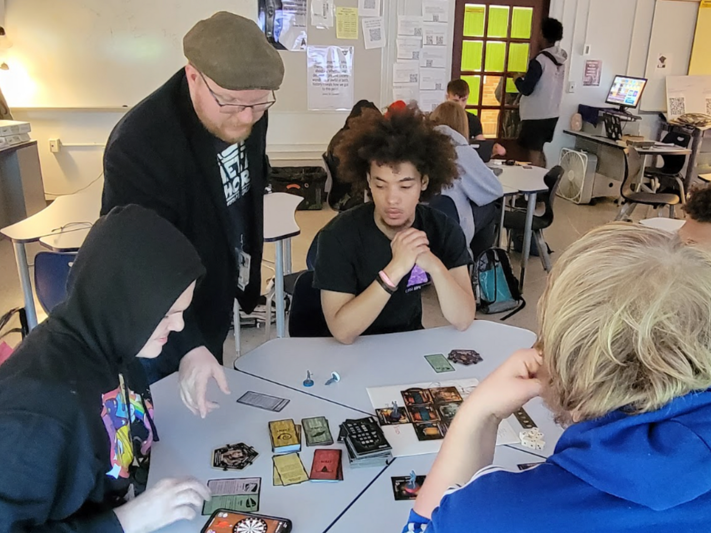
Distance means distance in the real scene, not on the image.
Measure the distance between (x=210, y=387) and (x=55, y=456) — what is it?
61cm

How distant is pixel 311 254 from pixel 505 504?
1795mm

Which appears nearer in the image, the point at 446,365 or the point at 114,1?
the point at 446,365

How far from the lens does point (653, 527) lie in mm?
643

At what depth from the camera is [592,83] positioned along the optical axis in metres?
6.55

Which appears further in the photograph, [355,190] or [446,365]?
[355,190]

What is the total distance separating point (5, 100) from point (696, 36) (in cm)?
682

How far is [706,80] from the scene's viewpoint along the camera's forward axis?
6.68 m

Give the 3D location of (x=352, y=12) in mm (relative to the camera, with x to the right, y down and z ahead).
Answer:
(-24, -2350, 5711)

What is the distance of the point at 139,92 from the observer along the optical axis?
5.66 metres

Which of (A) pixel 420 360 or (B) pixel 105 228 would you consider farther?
(A) pixel 420 360

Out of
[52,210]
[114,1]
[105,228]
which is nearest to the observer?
[105,228]

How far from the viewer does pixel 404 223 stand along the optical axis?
1.87 meters

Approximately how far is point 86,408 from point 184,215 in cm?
84

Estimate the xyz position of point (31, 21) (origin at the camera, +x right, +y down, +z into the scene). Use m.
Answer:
(-2.75, -2.09, 5.38)

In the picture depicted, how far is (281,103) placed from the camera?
19.2 feet

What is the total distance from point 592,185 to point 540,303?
5942mm

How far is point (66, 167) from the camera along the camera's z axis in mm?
5799

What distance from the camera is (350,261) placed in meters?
1.80

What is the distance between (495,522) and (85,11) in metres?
5.85

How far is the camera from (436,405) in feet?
4.62

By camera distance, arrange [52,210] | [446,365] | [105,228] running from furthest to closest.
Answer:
[52,210] > [446,365] > [105,228]

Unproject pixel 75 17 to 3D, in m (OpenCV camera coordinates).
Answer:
(-2.39, -2.13, 5.40)
